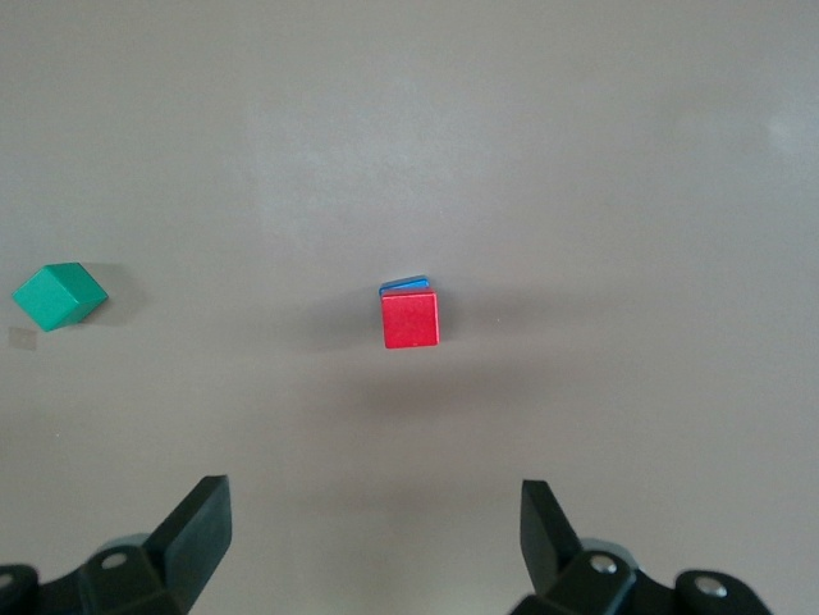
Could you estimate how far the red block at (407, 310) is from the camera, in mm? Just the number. 445
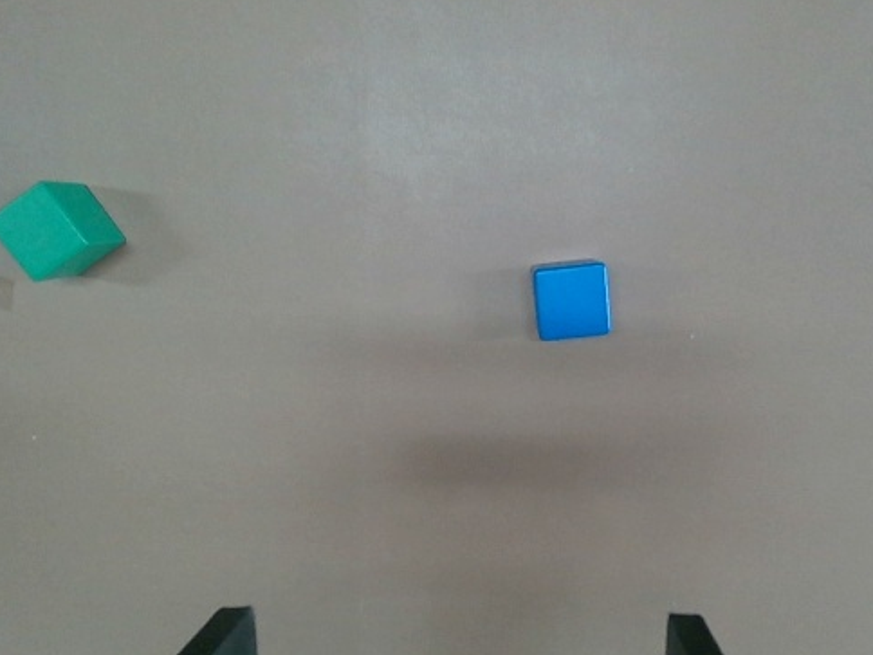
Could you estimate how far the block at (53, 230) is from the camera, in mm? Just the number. 458
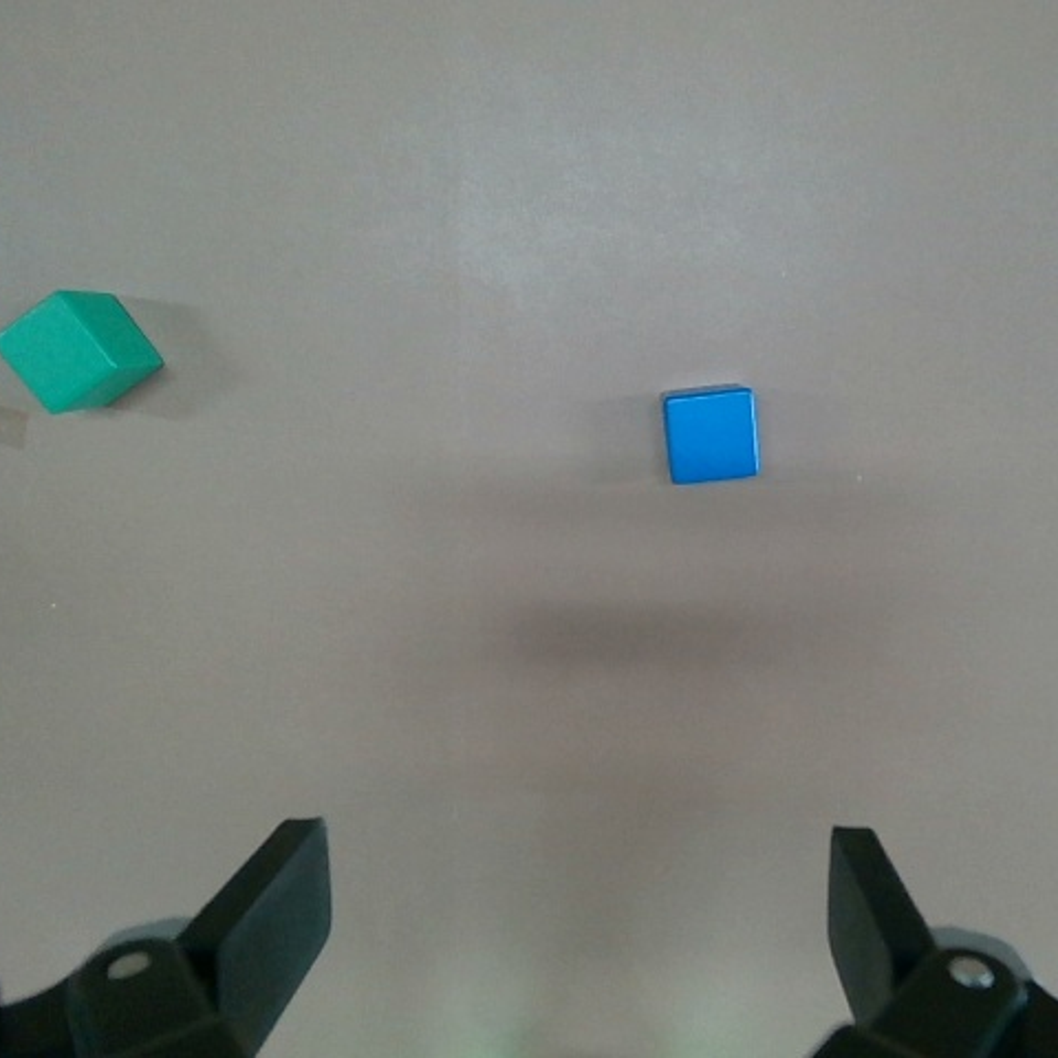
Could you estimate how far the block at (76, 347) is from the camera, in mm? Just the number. 456
